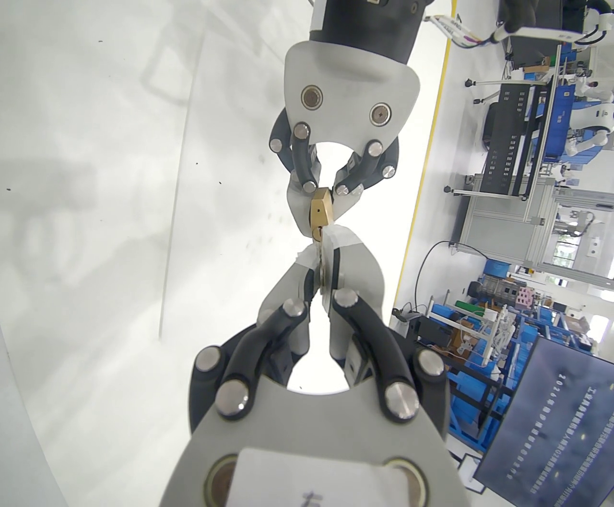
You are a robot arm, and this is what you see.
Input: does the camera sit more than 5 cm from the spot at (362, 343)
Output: yep
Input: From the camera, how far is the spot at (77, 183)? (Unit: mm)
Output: About 161 mm.
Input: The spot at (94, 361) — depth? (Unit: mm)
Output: I'd say 191 mm.
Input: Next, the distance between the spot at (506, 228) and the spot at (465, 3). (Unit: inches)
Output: Around 93.0 in, point to point.
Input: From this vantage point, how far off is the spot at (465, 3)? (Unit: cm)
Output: Maybe 195.6 cm.
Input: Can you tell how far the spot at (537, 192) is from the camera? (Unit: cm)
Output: Looks like 240.8 cm.
